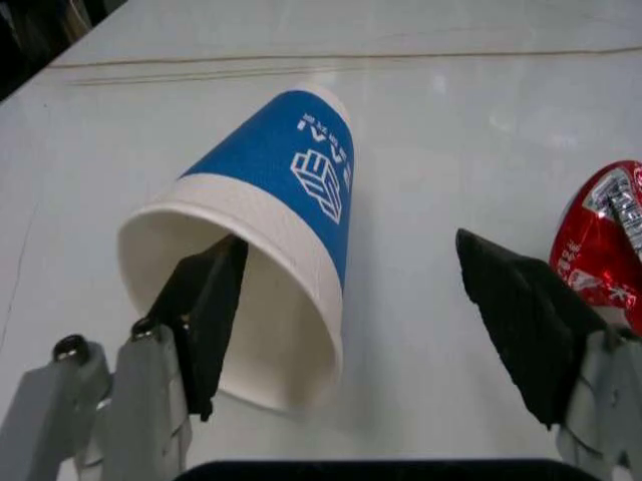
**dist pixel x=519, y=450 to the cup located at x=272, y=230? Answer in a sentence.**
The distance is about 4.8 inches.

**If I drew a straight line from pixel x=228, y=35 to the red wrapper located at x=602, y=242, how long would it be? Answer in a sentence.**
That's roughly 14.3 inches.

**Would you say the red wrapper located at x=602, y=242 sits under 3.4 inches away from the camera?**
No.

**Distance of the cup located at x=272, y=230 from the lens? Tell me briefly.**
Maybe 3.9 inches.

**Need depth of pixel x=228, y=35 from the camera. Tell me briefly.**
Looks like 14.3 inches.

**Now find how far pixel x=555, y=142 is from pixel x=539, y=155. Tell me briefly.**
Approximately 0.8 inches.

